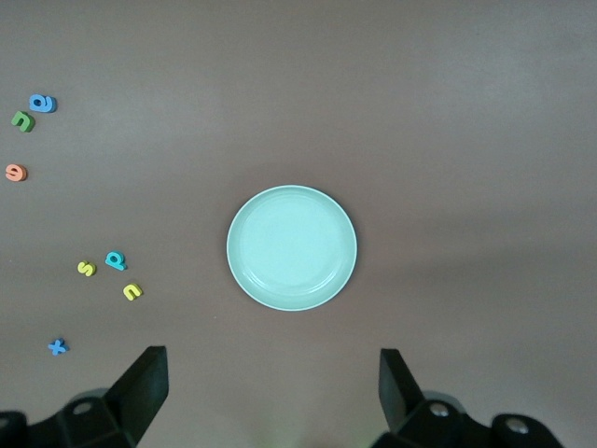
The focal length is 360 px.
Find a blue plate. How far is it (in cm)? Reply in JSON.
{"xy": [291, 246], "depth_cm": 56.9}
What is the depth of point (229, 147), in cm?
54.5
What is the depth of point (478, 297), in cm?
58.2
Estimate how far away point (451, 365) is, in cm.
60.6
